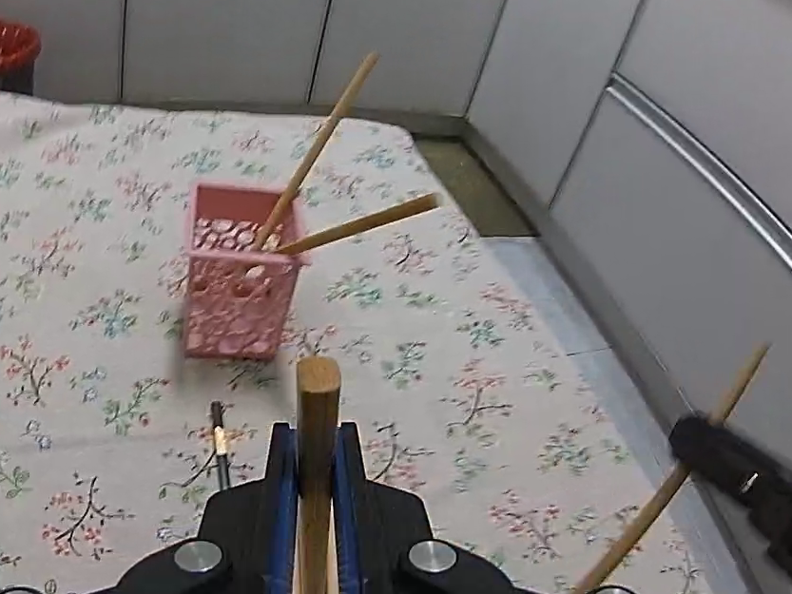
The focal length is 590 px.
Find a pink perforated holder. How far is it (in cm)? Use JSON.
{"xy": [239, 292], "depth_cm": 36.5}
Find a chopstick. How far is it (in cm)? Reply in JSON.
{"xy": [360, 77], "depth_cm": 37.3}
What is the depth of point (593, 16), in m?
0.890
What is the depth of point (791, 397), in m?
0.591
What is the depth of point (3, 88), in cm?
74.2
